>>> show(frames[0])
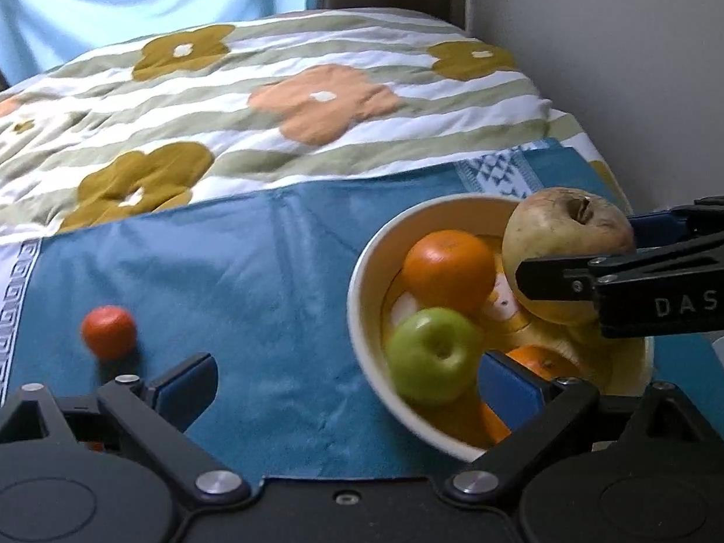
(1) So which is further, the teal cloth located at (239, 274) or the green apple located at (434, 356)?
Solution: the teal cloth
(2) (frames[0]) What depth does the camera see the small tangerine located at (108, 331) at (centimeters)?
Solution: 24.1 centimetres
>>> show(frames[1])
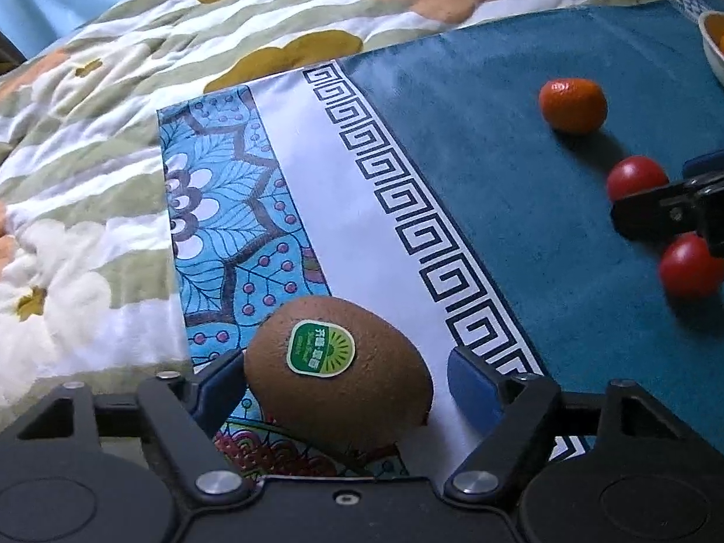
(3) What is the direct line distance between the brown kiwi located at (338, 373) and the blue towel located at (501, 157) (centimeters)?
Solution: 15.1 centimetres
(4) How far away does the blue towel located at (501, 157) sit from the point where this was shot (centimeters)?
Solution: 21.4 centimetres
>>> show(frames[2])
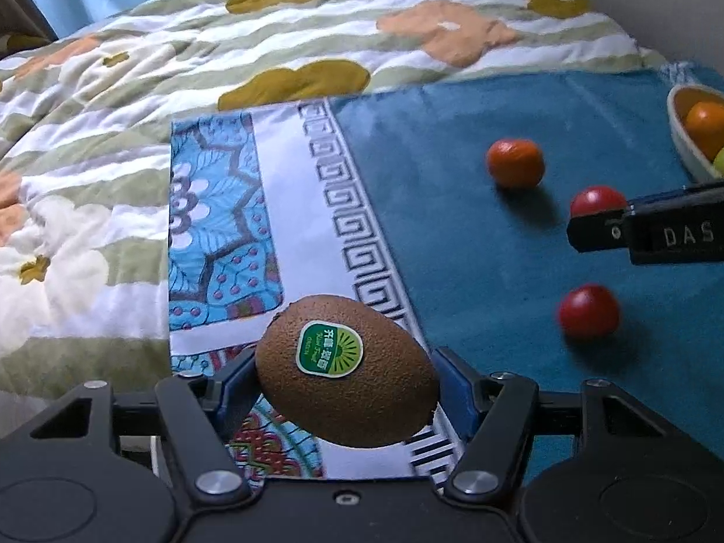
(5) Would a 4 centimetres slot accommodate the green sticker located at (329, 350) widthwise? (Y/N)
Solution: Y
